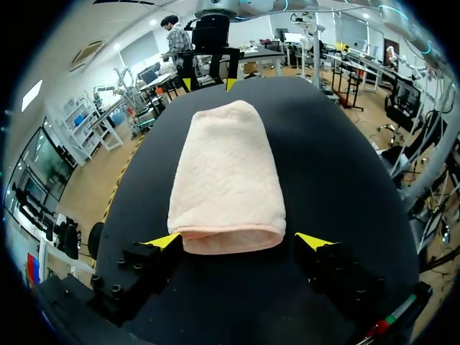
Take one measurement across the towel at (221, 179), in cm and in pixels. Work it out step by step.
Real size ≈ 16.6 cm
Opposite edges: (172, 187), (276, 171)
Size in pixels = √((276 − 172)² + (187 − 171)²) = 105 px
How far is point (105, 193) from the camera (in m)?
1.456
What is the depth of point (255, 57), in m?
1.215
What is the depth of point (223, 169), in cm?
24.0
